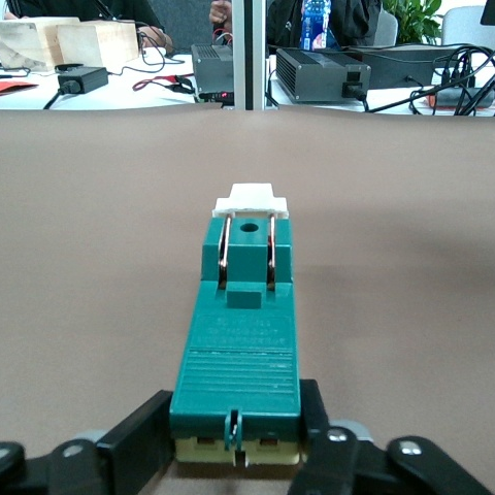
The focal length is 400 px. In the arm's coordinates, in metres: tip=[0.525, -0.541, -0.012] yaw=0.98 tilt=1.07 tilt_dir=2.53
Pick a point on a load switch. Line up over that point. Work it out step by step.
Load switch: at (242, 345)
Spot straight below the gripper: (235, 403)
Gap right in the picture: about 0.003 m
Gap up in the picture: about 0.001 m
Picture right, in the arm's axes = (cos(yaw), sin(yaw)) = (cos(0.98), sin(0.98)) = (0.557, 0.830)
Picture up, in the arm's axes = (-sin(yaw), cos(yaw)) = (-0.830, 0.557)
Move = gap right * picture right + gap up * picture up = 0.003 * (0.557, 0.830) + 0.001 * (-0.830, 0.557) = (0.001, 0.003) m
Goal = tip + move = (0.525, -0.541) + (0.001, 0.003) = (0.526, -0.538) m
Length of the move = sqrt(0.001^2 + 0.003^2) = 0.003 m
Lined up before the move (within 0.02 m)? 0.003 < 0.02, so yes
